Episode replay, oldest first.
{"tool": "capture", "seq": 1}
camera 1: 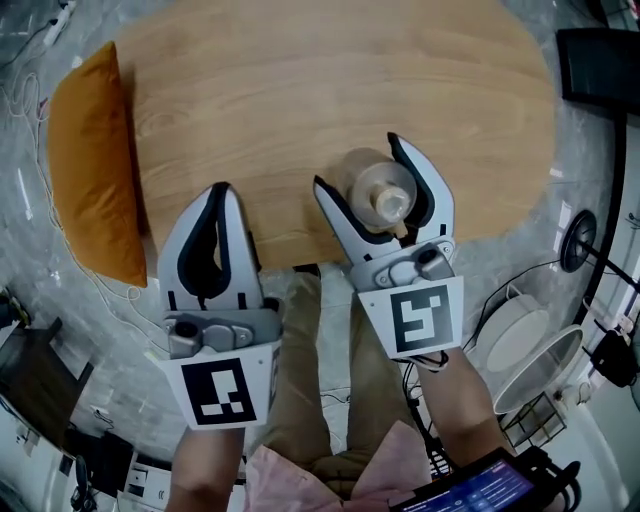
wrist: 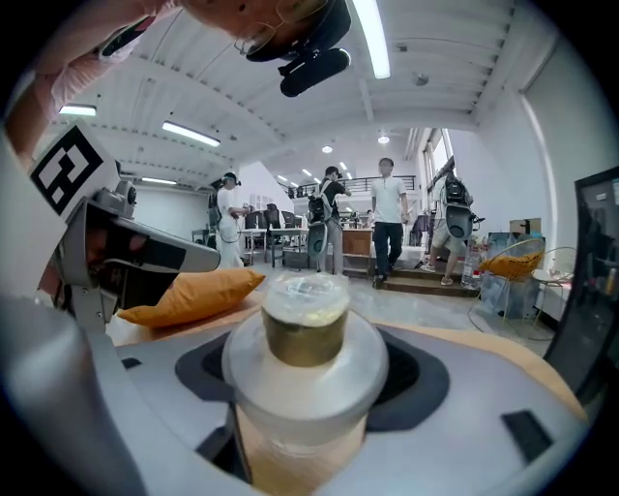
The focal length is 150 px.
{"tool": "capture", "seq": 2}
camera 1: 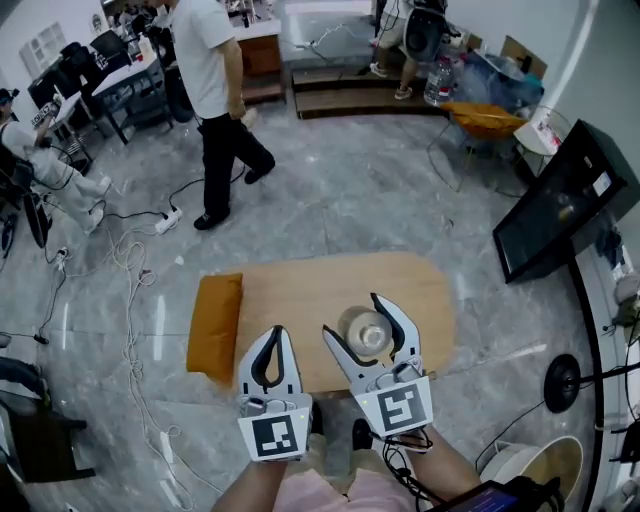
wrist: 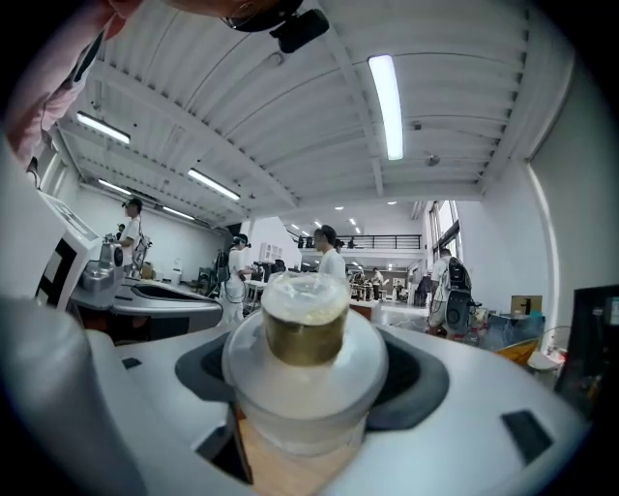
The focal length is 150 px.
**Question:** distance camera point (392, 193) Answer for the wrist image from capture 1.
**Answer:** roughly 5.1 feet

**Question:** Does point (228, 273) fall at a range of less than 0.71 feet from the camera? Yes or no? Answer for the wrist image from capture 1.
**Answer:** no

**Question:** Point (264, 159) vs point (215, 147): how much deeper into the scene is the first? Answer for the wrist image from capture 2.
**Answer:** roughly 1.4 feet

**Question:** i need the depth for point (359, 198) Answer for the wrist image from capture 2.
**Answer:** roughly 8.3 feet

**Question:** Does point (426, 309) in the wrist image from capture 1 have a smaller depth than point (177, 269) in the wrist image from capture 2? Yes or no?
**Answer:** yes

